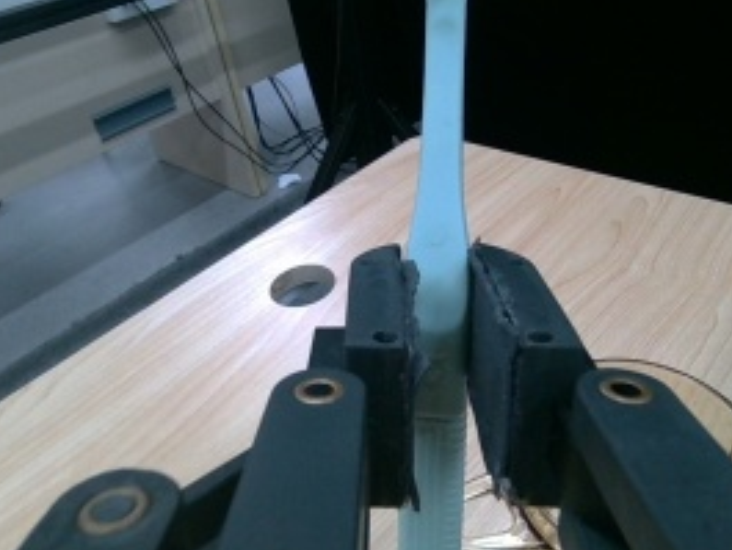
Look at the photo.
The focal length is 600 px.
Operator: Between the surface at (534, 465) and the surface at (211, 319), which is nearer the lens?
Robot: The surface at (534, 465).
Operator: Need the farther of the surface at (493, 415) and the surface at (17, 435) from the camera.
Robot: The surface at (17, 435).
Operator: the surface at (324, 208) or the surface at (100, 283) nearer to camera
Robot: The surface at (324, 208).
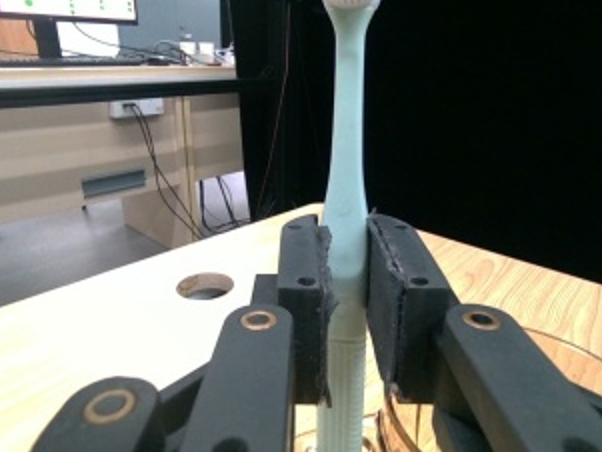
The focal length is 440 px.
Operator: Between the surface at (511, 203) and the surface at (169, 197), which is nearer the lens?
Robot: The surface at (511, 203).
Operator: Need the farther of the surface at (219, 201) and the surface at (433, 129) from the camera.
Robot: The surface at (219, 201).
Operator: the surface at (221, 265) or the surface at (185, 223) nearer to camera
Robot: The surface at (221, 265).
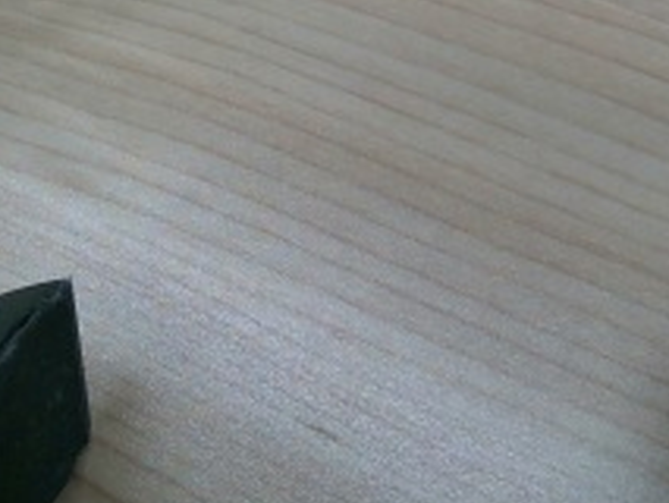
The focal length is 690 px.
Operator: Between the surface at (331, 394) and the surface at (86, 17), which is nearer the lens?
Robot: The surface at (331, 394).
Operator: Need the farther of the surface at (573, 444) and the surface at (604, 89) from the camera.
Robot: The surface at (604, 89).
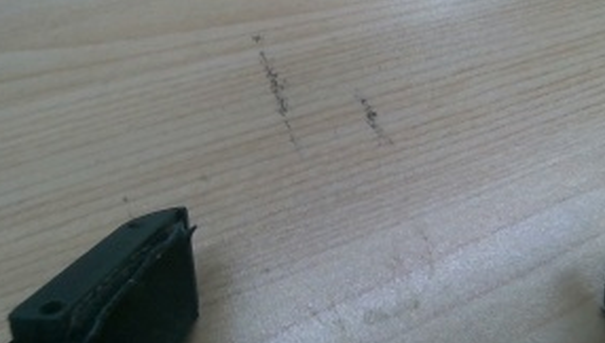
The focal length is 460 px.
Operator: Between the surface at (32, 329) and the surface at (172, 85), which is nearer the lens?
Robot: The surface at (32, 329).
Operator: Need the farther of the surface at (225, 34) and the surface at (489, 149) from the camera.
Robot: The surface at (225, 34).
